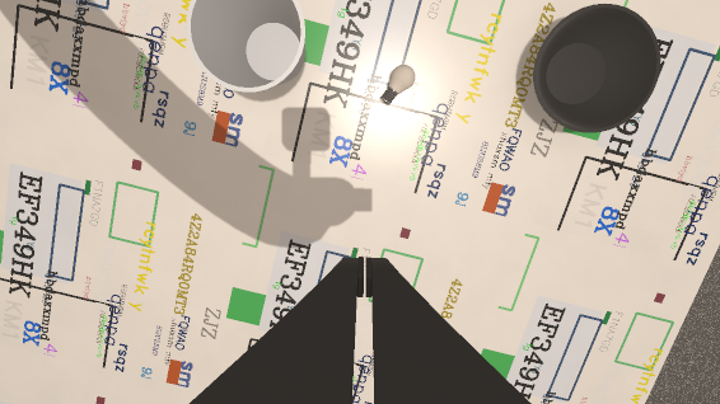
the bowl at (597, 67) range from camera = 35.8 cm
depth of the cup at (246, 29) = 33.5 cm
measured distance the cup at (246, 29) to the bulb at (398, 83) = 13.7 cm
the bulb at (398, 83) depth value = 34.4 cm
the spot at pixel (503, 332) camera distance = 41.7 cm
